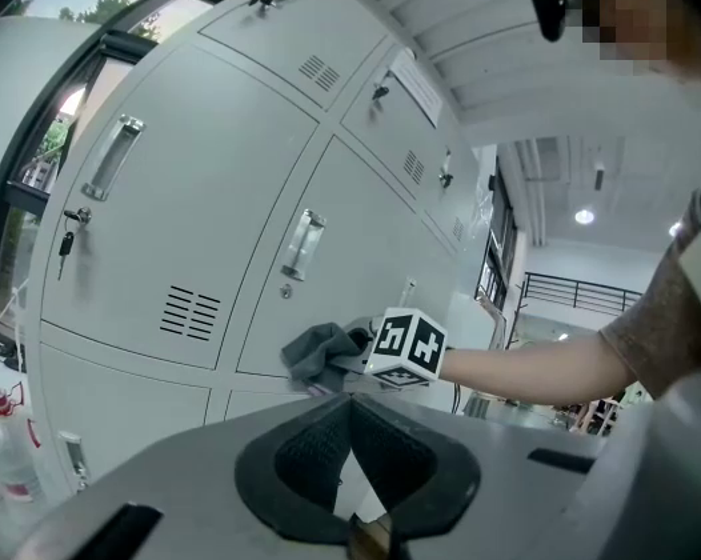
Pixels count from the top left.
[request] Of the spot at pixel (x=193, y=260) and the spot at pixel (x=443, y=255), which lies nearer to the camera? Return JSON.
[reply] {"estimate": "spot at pixel (x=193, y=260)"}
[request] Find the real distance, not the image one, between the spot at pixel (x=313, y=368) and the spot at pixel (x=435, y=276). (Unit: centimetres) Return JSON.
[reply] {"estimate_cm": 43.4}
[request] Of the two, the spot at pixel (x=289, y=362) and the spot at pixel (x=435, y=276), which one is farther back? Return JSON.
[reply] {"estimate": "spot at pixel (x=435, y=276)"}
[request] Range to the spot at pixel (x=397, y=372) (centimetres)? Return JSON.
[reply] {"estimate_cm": 21.3}
